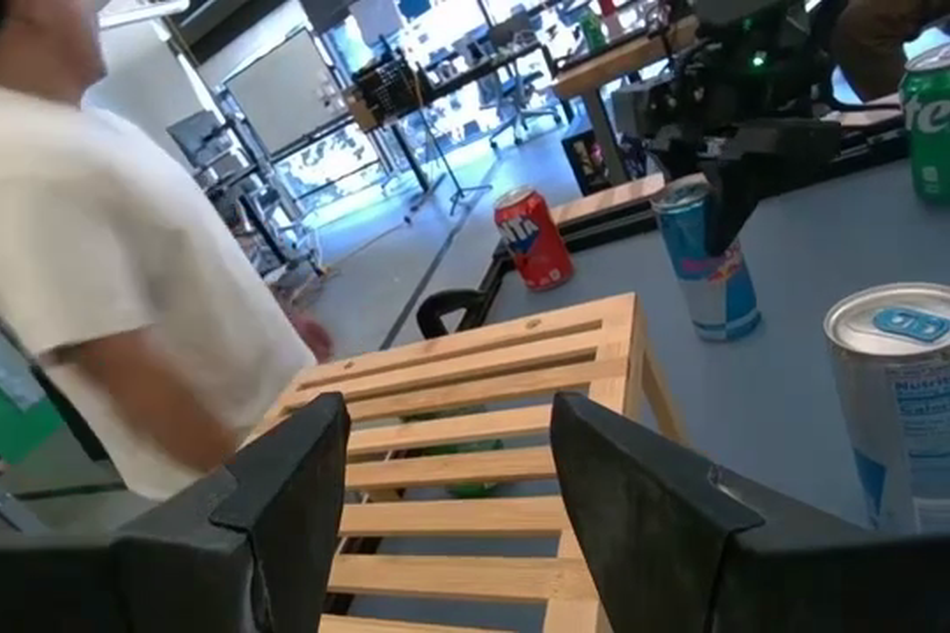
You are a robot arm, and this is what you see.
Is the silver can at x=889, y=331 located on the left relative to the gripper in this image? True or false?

False.

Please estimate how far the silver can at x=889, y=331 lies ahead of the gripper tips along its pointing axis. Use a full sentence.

Looking down the gripper's axis, the fingertips are behind the silver can at x=889, y=331 by 135 millimeters.

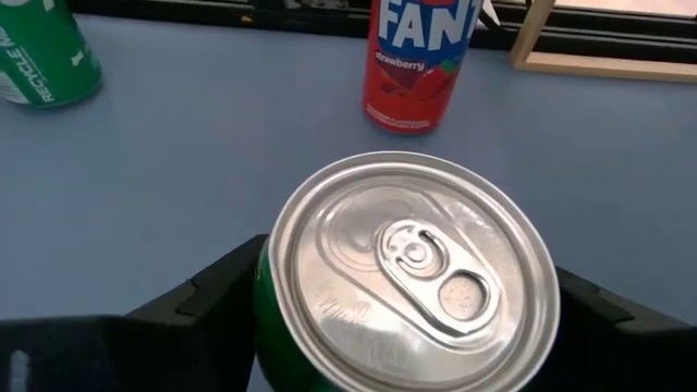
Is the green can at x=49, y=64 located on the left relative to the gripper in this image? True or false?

True.

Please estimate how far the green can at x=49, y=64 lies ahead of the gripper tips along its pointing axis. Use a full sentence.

Looking down the gripper's axis, the fingertips are behind the green can at x=49, y=64 by 151 millimeters.

